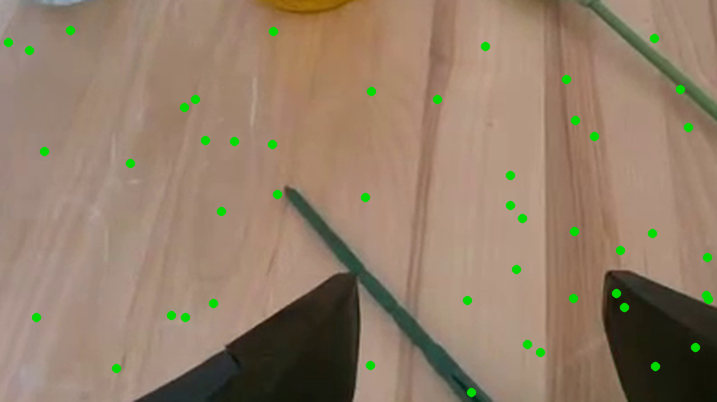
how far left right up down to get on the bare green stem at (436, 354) left: 0.006 metres, down: 0.055 metres
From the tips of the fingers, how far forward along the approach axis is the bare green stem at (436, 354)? 0.064 metres
